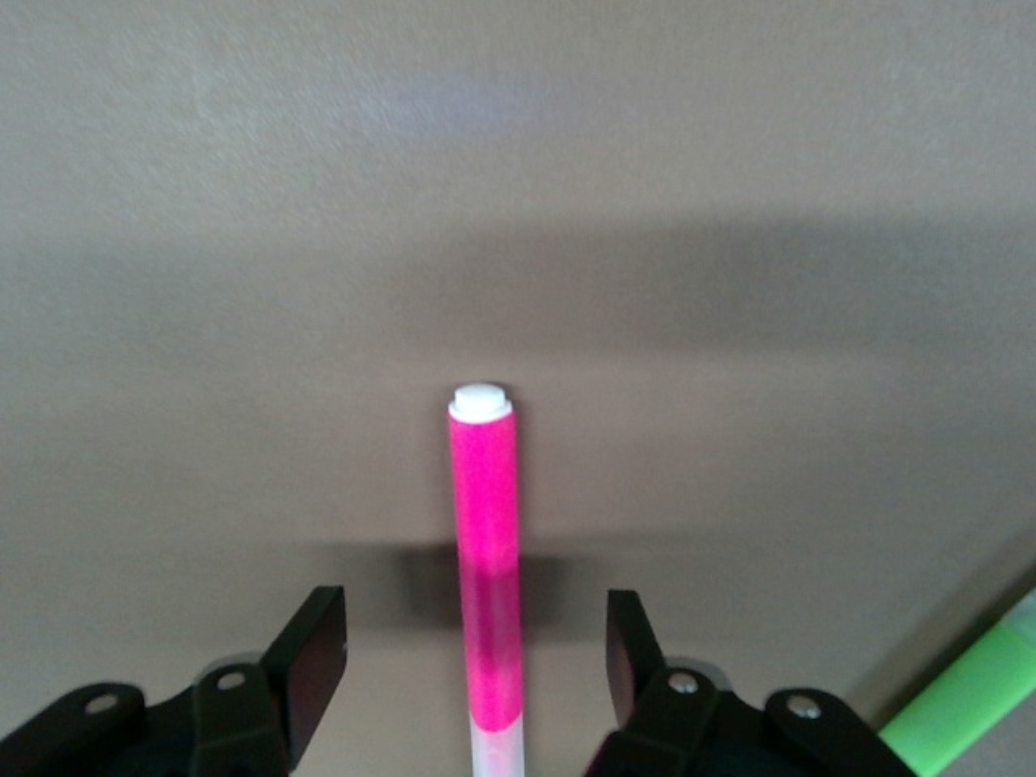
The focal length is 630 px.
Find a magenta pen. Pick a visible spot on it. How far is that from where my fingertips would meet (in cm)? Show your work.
Where the fingertips would meet: pixel (480, 619), depth ~ 16.4 cm
Magenta pen: pixel (488, 567), depth ~ 15.8 cm
Ahead = object depth - fingertip depth = 15.8 - 16.4 = -0.6 cm
Right of the fingertips ~ 0.2 cm
Down from the fingertips ~ -1.5 cm
Distance = sqrt(ahead**2 + right**2 + down**2) = sqrt((-0.6)**2 + 0.2**2 + (-1.5)**2) = 1.6 cm
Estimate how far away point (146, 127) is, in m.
0.140
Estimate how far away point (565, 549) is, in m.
0.170
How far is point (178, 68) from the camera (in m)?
0.136
